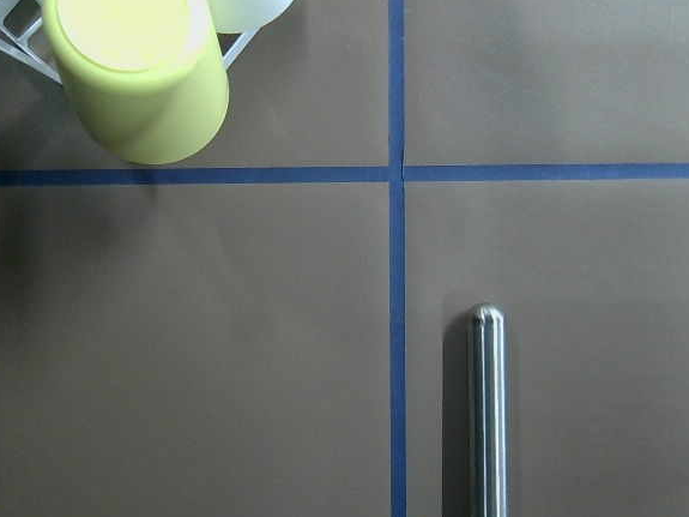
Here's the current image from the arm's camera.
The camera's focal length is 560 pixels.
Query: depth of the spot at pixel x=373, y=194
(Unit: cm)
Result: 35cm.
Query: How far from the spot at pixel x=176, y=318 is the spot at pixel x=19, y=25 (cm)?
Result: 20cm.
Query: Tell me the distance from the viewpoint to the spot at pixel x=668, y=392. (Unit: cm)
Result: 36cm.
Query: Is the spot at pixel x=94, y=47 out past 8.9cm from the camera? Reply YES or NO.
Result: YES.
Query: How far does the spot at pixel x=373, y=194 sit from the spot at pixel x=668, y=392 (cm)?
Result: 23cm.
